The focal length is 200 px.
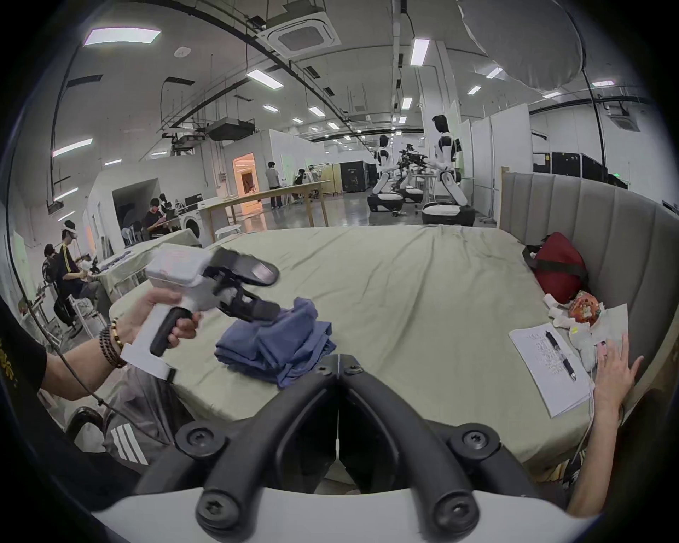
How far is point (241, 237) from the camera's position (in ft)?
4.434

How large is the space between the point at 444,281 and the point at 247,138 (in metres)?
8.370

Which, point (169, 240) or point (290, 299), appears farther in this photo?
point (169, 240)

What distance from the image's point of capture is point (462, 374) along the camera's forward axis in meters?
0.268

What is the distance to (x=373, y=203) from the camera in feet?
12.327

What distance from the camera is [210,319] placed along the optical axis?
1.548ft

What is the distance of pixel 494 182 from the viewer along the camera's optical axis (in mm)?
2335

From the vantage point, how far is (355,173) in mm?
7464

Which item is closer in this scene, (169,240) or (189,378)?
(189,378)

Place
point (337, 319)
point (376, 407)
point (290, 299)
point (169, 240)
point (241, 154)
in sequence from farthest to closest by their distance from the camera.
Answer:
point (241, 154)
point (169, 240)
point (290, 299)
point (337, 319)
point (376, 407)

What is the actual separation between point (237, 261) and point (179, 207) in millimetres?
3708

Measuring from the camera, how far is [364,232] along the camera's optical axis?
1.066m

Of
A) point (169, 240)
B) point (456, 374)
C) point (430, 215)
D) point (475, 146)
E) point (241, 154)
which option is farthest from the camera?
point (241, 154)

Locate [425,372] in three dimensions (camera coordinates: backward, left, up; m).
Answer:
(-0.291, -0.144, -0.169)

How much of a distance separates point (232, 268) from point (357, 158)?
8466 millimetres

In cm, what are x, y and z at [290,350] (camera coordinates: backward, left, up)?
(-29.5, 7.8, -12.5)

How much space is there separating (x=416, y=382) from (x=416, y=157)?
2461 millimetres

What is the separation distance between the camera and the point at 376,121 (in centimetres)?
699.3

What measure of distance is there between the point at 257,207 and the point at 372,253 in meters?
7.524

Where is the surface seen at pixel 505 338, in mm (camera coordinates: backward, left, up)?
(-305, -339, -137)

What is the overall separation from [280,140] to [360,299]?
8068mm

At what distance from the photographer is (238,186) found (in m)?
6.888

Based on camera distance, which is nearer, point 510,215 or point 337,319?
point 337,319
